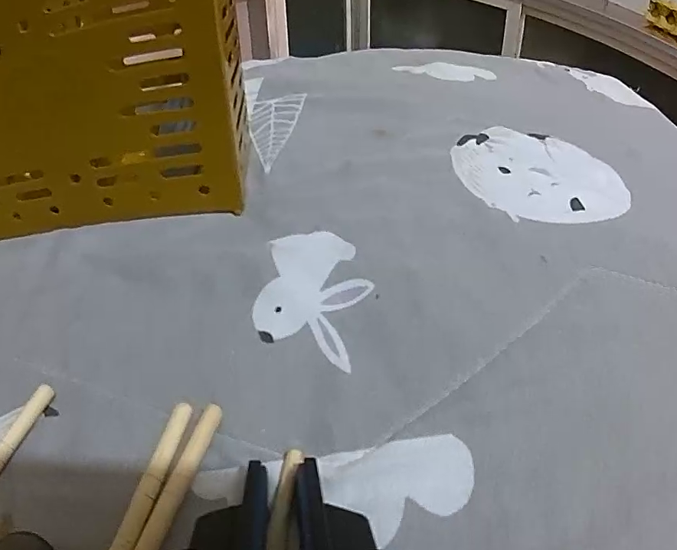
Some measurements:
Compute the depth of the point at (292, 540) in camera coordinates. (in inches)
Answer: 4.1
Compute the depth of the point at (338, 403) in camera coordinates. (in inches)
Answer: 5.4
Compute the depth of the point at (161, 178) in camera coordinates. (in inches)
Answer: 7.5
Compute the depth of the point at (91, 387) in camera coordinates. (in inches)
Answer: 5.3
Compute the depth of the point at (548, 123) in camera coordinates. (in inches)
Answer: 11.4
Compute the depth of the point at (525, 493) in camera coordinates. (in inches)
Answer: 4.6
